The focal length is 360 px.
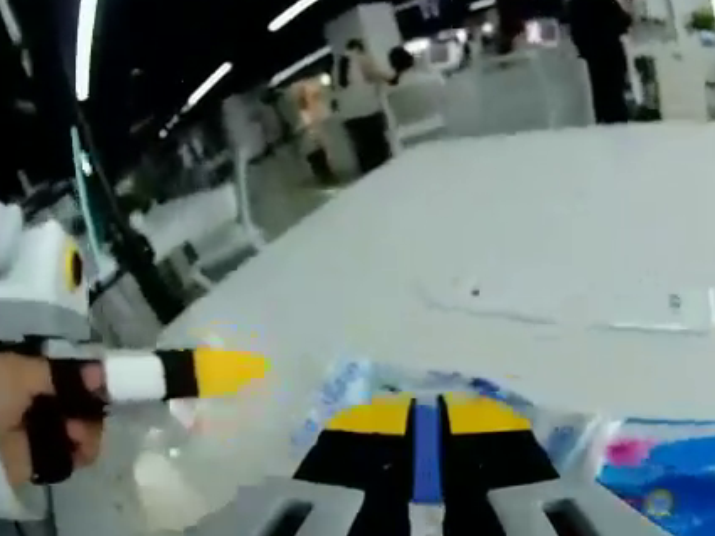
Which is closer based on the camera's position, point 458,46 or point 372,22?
point 458,46

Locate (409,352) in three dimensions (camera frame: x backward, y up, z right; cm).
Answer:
(-32.1, -7.8, 4.6)

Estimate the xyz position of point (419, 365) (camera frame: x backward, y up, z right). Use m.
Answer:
(-0.301, -0.086, 0.052)

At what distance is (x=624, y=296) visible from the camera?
247 mm

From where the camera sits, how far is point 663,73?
1558 mm

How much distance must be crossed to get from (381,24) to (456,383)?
12.691ft

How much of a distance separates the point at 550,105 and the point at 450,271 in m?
0.655

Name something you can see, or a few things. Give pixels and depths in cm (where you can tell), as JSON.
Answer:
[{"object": "clear bag", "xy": [342, 385]}, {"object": "blue packet", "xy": [697, 489]}, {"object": "power strip", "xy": [584, 303], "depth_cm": 26.7}]

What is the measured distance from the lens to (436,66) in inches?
114.21

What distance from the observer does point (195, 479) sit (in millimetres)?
275

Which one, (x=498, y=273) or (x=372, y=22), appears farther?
(x=372, y=22)

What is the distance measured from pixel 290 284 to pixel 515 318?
13.59 inches

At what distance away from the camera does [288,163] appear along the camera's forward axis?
4.308 metres

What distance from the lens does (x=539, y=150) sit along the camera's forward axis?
0.615 metres

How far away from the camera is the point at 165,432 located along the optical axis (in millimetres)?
303

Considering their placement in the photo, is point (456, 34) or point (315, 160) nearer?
point (456, 34)

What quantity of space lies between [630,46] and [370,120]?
2308 millimetres

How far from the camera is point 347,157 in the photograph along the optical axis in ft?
12.741
